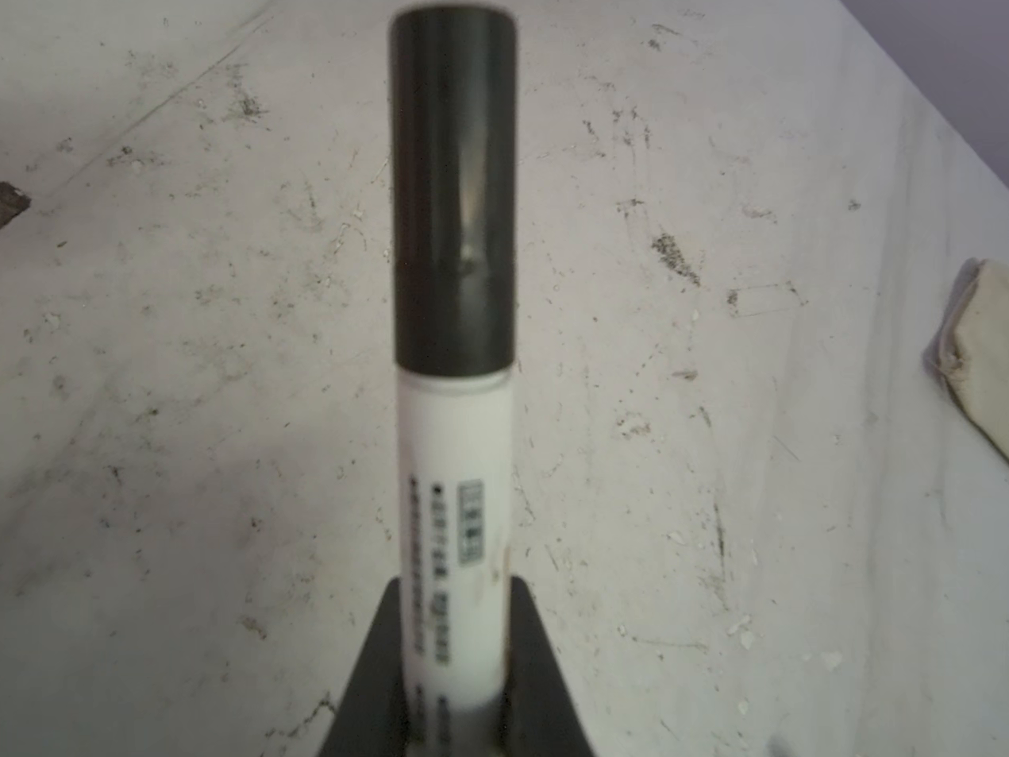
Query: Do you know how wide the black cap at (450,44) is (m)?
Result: 0.012 meters
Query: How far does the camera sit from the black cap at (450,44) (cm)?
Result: 5.0 centimeters
